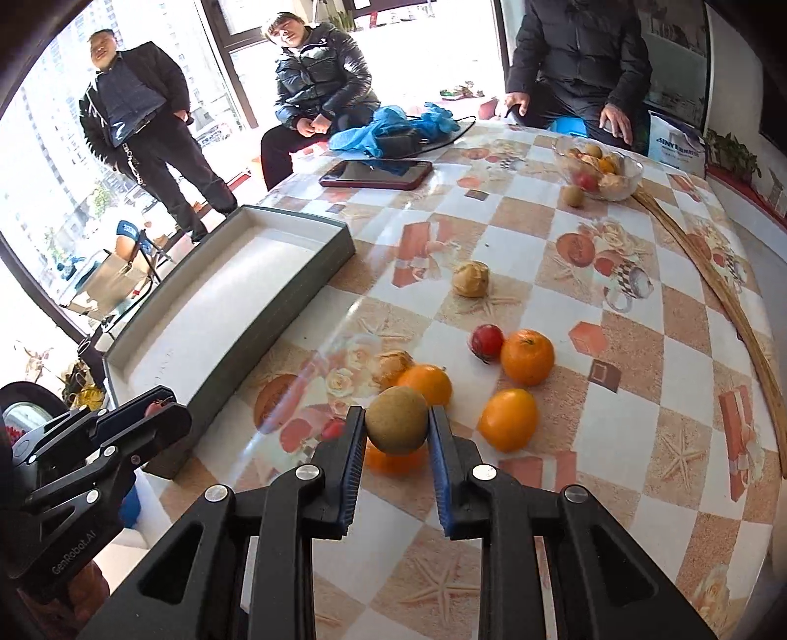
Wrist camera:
Operator: So how far is the yellowish fruit at x=397, y=412 from the smooth orange at x=430, y=381?
(A) 3 cm (B) 7 cm (C) 4 cm (D) 10 cm
Robot: B
Operator: Compared to 1 cm, is the yellowish fruit at x=397, y=412 wider?
(A) No (B) Yes
Robot: B
Operator: Compare the depth of the yellowish fruit at x=397, y=412 and the smooth orange at x=430, y=381; which is closer to the camera?
(A) the smooth orange (B) the yellowish fruit
Robot: B
